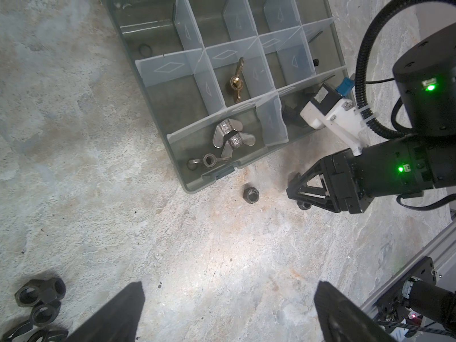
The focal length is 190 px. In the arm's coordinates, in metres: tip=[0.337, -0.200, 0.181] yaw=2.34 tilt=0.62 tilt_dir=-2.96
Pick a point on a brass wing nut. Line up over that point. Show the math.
Brass wing nut: at (236, 83)
Spot straight below the gripper: (179, 228)
Error right in the picture ≈ 0.075 m
Error up in the picture ≈ 0.191 m
Picture right, in the arm's axes = (cos(yaw), sin(yaw)) = (cos(2.34), sin(2.34)) = (-0.696, 0.718)
Picture up, in the arm's axes = (-sin(yaw), cos(yaw)) = (-0.718, -0.696)
Move = error right × picture right + error up × picture up = 0.075 × (-0.696, 0.718) + 0.191 × (-0.718, -0.696) = (-0.189, -0.079) m
New position = tip + move = (0.337, -0.200) + (-0.189, -0.079) = (0.148, -0.279) m
Distance to move = √((-0.189)² + (-0.079)²) = 0.205 m
Lined up before moving (within 0.02 m)? 0.205 ≥ 0.02, so no
